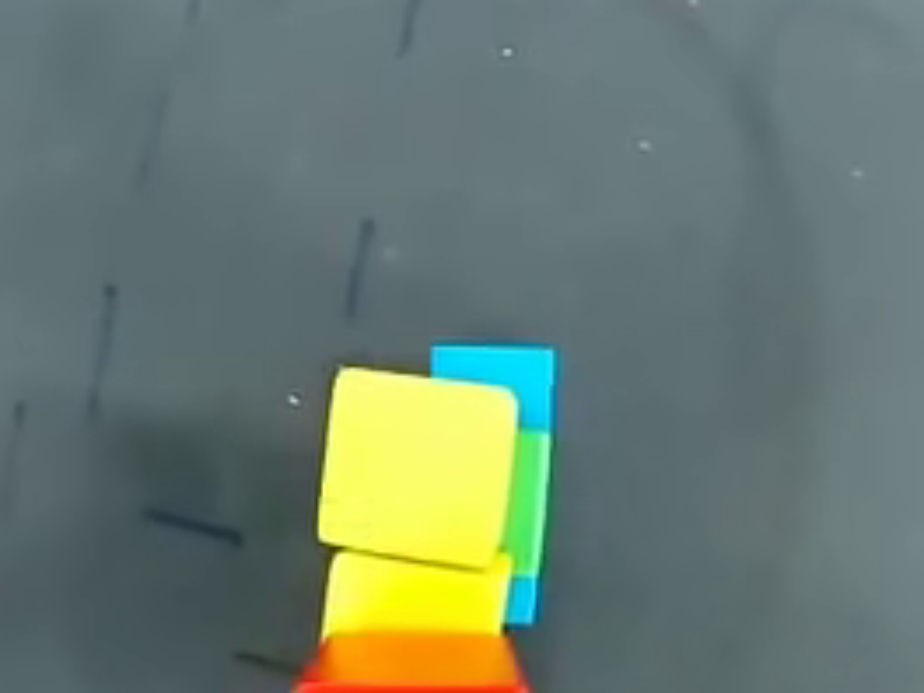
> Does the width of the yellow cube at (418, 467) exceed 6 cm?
no
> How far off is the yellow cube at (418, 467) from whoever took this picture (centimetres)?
12.4 cm
